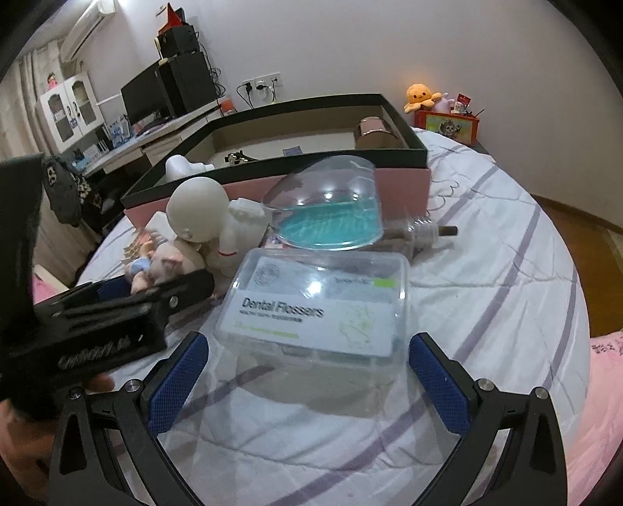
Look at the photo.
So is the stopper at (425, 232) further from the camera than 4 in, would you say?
Yes
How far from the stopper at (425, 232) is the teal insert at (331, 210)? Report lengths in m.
Approx. 0.059 m
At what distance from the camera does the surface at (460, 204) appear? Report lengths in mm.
Approx. 168 mm
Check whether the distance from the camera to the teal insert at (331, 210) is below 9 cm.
No
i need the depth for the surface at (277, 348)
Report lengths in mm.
Approx. 94 mm
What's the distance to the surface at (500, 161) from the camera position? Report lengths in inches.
Approx. 40.5 in
